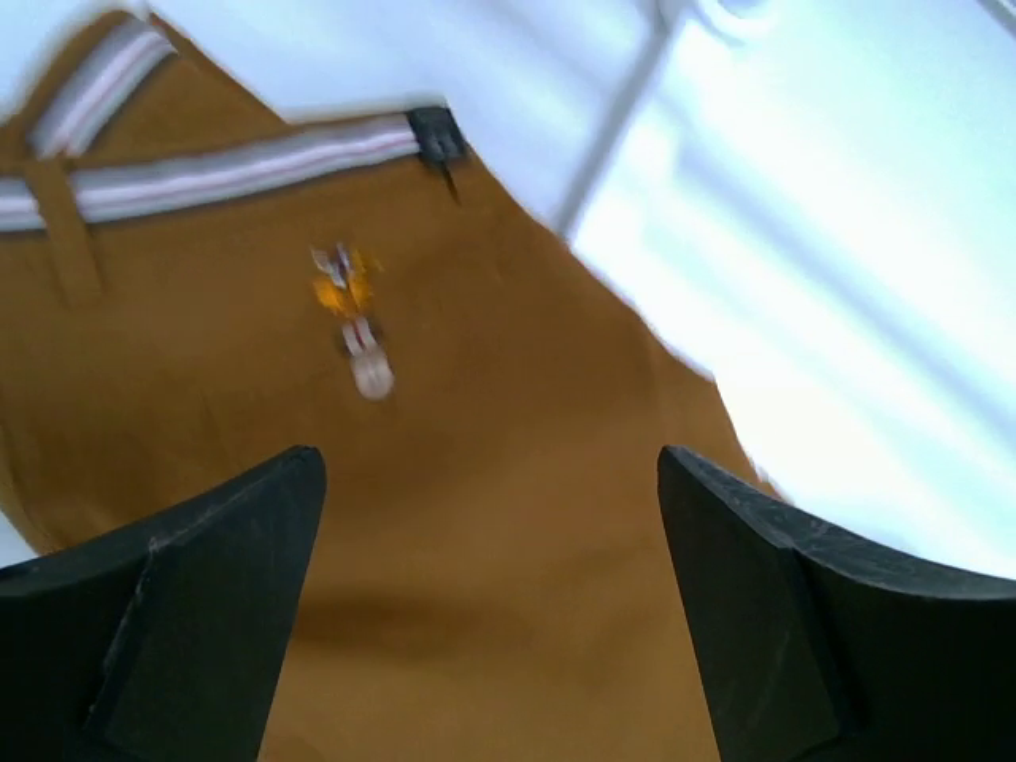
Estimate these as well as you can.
How wide is the striped waistband at <135, 46>, so I know how far to open the claw?
Answer: ~2.3 cm.
How long is the striped waistband at <135, 46>, as best you can tell?
Answer: ~7.6 cm.
distance camera the striped waistband at <135, 46>
Answer: ~27.2 cm.
